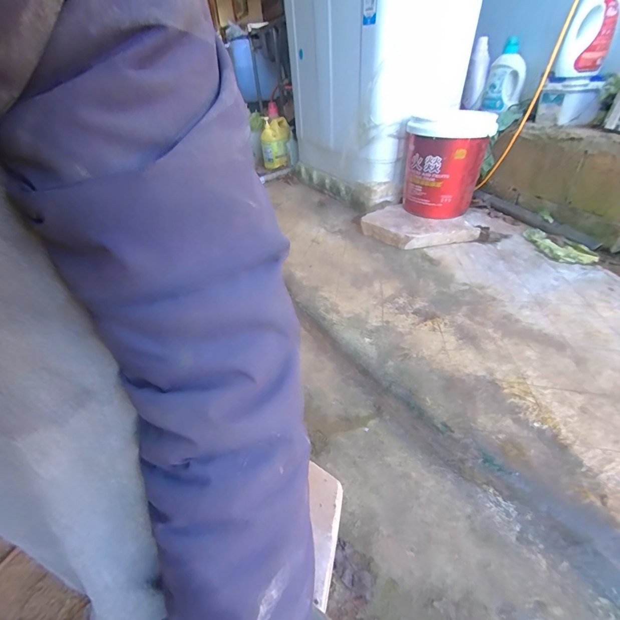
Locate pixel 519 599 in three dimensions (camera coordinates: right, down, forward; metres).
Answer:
(0.279, 0.385, 0.441)

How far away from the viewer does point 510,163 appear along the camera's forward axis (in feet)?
4.105

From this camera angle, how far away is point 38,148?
0.118 metres

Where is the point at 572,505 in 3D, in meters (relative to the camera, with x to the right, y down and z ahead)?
(0.417, 0.310, 0.527)

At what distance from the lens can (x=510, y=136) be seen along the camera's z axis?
4.039ft

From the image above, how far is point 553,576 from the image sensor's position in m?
0.461

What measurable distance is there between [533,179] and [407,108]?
1.943 ft

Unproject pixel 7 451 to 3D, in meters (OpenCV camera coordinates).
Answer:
(-0.138, 0.065, 0.151)

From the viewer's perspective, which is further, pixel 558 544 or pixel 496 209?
pixel 496 209

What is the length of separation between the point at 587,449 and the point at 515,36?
146.9cm

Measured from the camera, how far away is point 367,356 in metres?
0.801

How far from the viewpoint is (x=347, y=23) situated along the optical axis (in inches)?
44.33

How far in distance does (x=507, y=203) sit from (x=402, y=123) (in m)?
0.516

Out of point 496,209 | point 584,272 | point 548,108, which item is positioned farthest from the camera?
point 496,209

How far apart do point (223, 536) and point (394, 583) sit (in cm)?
42.1

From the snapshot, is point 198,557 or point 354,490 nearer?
point 198,557

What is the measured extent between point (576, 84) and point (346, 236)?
2.813ft

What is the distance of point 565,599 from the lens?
440 mm

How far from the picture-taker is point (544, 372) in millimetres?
724

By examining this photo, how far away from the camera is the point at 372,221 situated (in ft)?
4.027

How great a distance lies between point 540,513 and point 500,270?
705mm

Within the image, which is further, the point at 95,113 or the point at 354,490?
the point at 354,490

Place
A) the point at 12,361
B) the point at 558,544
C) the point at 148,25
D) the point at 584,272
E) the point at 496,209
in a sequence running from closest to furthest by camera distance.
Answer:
the point at 148,25 < the point at 12,361 < the point at 558,544 < the point at 584,272 < the point at 496,209
